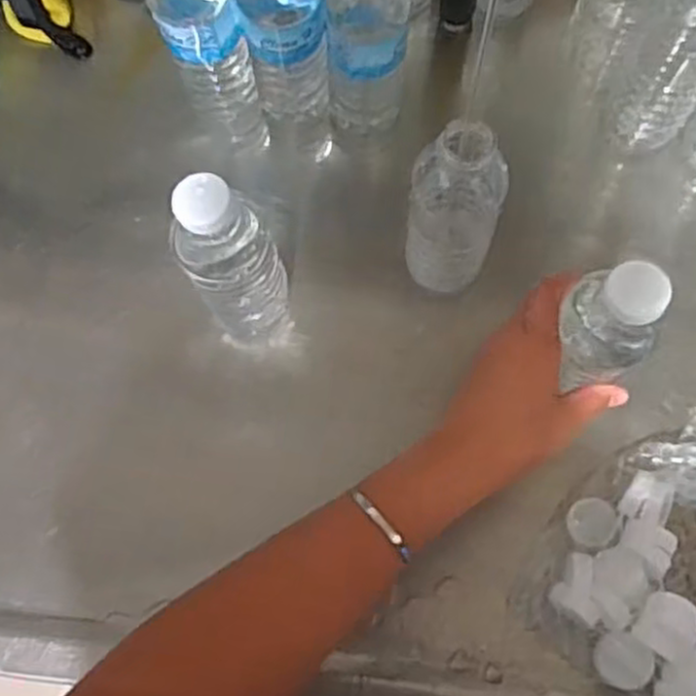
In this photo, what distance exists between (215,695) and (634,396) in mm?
345

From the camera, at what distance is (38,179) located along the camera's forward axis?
2.154 feet

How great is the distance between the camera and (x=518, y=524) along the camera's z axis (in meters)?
0.519

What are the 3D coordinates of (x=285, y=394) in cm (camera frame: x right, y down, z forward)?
(-4.5, 3.4, 55.8)

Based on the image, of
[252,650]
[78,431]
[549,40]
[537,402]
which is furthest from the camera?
[549,40]

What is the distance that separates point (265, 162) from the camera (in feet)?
2.111

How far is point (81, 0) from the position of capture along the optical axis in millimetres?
664

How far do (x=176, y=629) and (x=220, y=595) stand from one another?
0.083 ft

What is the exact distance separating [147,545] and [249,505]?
0.074 metres

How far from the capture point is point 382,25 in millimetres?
494

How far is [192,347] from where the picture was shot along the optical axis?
1.828ft

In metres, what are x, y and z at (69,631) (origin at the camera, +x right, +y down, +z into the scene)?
(-0.182, 0.184, 0.506)

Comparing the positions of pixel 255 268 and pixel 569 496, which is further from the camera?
pixel 569 496

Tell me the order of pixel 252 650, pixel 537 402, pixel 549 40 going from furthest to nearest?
1. pixel 549 40
2. pixel 537 402
3. pixel 252 650

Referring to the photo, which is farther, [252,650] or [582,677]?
[582,677]

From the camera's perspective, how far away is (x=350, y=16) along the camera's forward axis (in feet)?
1.584

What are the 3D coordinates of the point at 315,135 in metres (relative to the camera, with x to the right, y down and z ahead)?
(-0.026, -0.174, 0.611)

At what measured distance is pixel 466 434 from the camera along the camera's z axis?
42.8 centimetres

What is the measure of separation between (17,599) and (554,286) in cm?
40.0

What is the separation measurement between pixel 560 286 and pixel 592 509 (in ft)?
0.539

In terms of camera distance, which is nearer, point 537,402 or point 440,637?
point 537,402

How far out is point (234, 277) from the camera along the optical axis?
0.463 meters

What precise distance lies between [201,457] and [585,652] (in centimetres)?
28.7
